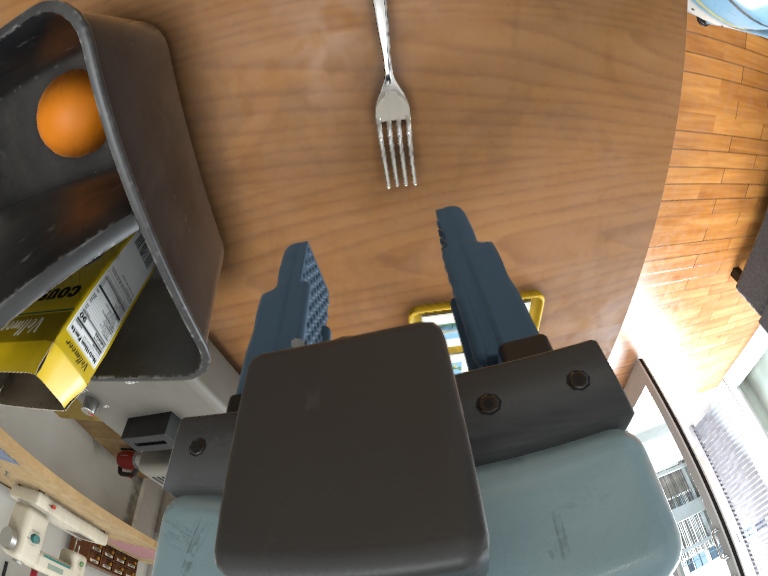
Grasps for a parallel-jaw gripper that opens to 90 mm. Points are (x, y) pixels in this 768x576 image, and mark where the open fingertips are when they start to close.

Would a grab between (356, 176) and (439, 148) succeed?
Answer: Yes

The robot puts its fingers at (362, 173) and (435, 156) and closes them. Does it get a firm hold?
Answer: Yes

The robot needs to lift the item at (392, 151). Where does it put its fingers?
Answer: [[368, 164], [427, 155]]

